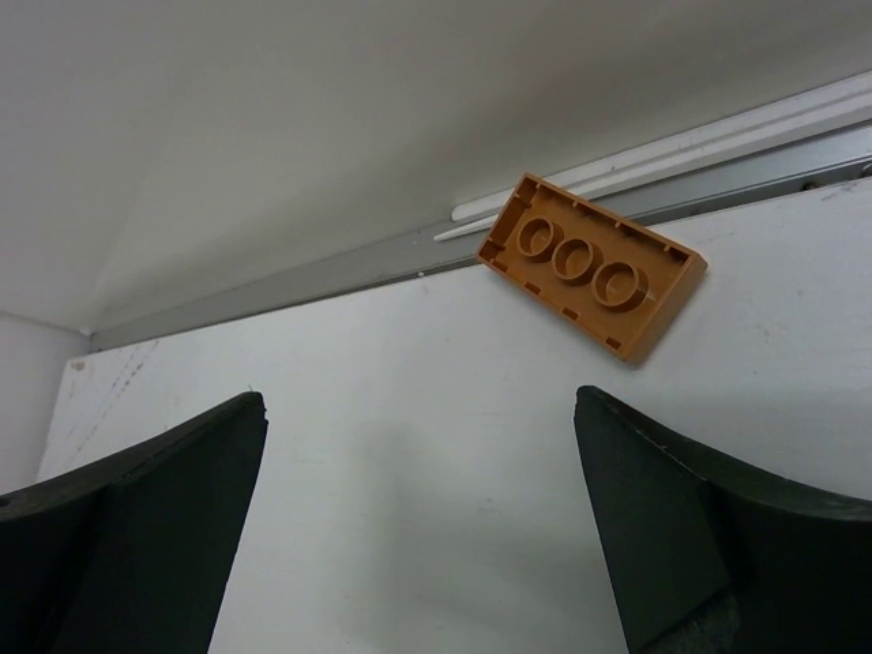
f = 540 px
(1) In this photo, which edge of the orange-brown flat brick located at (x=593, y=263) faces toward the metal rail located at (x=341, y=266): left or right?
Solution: Left
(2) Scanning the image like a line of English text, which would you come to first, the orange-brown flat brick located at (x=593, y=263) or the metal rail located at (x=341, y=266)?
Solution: The metal rail
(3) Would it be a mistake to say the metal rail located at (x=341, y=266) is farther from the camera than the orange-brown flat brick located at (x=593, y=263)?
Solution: No
